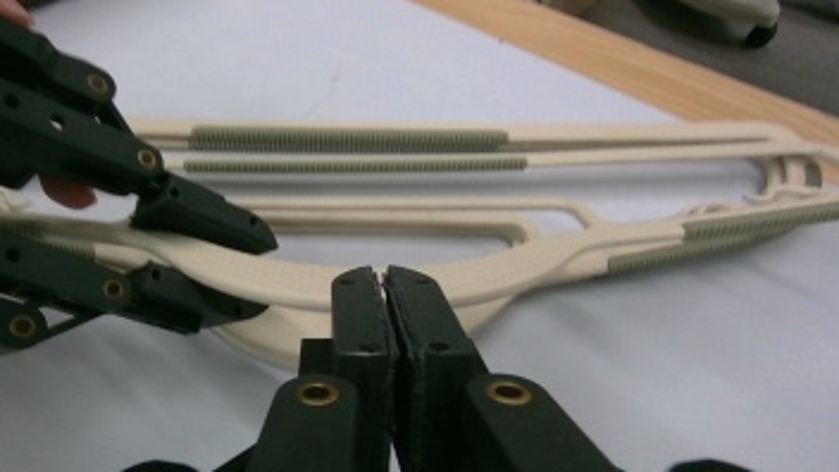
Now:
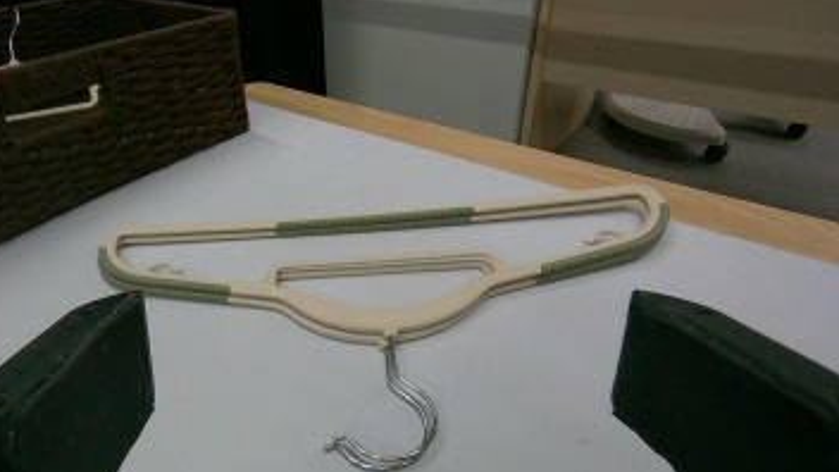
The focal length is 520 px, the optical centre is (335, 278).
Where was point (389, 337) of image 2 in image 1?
hidden
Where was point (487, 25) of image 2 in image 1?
out of view
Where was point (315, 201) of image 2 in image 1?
[260, 90]
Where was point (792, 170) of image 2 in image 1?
out of view
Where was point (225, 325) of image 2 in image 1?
hidden
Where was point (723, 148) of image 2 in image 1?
[770, 31]
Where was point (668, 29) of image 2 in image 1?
out of view
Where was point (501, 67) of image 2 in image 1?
out of view
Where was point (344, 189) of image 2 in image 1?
[306, 72]
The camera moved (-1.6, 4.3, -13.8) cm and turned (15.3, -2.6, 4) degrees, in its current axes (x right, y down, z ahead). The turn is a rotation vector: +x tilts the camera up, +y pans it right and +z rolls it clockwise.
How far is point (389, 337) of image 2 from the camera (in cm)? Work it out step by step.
In image 1: hidden, so can't triangulate
Depth by eye: about 29.9 cm
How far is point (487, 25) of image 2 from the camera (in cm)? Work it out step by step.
In image 1: out of view, so can't triangulate
Depth by eye: about 139.5 cm
